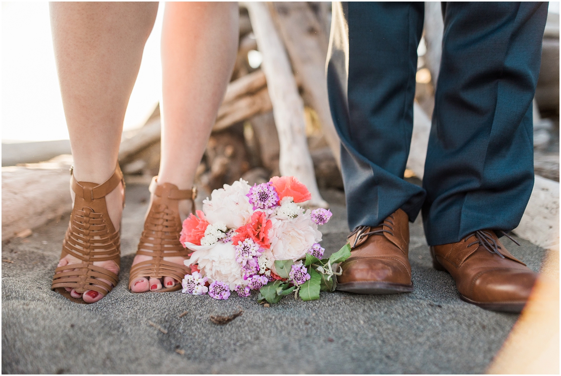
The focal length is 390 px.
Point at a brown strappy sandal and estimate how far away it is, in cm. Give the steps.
Position in the image: (90, 240)
Endpoints: (79, 302), (117, 164)
Apparent size = √((117 − 79)² + (302 − 164)²) = 143 px
Real size ≈ 22.5 cm
Distance = focal length × real size / apparent size = 390 × 22.5 / 143 = 61.4 cm
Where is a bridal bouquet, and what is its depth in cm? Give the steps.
Position in the image: (258, 244)
Endpoints: (181, 242), (348, 247)
Apparent size = √((348 − 181)² + (247 − 242)²) = 167 px
Real size ≈ 24.3 cm
Distance = focal length × real size / apparent size = 390 × 24.3 / 167 = 56.7 cm
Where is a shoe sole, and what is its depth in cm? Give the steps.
Position in the image: (374, 288)
Endpoints: (335, 287), (412, 288)
Apparent size = √((412 − 335)² + (288 − 287)²) = 77 px
Real size ≈ 10.4 cm
Distance = focal length × real size / apparent size = 390 × 10.4 / 77 = 52.7 cm
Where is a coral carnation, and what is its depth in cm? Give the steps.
Position in the image: (290, 189)
Endpoints: (270, 179), (310, 198)
Apparent size = √((310 − 270)² + (198 − 179)²) = 44 px
Real size ≈ 6.8 cm
Distance = focal length × real size / apparent size = 390 × 6.8 / 44 = 60.3 cm
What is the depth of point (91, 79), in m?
0.556
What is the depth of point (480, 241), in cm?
57.5
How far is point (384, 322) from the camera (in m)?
0.491
